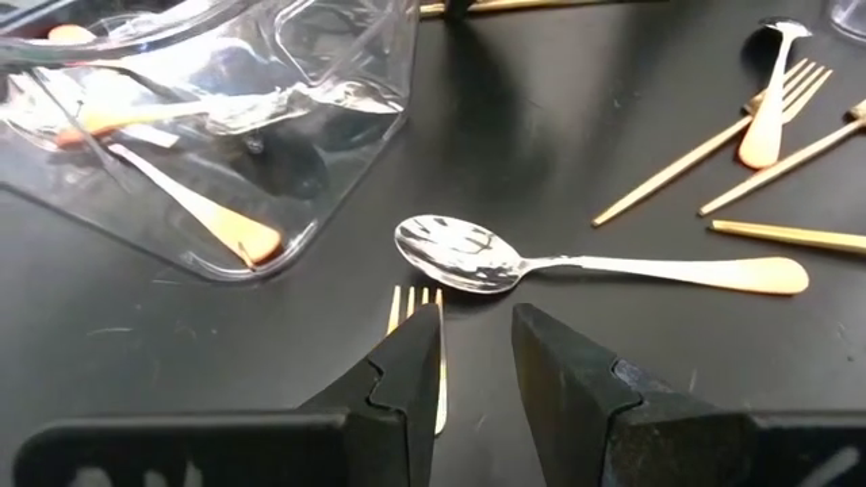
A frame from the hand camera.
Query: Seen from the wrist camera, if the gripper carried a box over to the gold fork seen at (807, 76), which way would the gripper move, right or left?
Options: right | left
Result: right
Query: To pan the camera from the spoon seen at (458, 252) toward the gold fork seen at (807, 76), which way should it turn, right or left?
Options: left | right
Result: right
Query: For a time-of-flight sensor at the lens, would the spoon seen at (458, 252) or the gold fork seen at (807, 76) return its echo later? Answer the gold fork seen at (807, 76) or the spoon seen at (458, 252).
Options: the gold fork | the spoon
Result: the gold fork
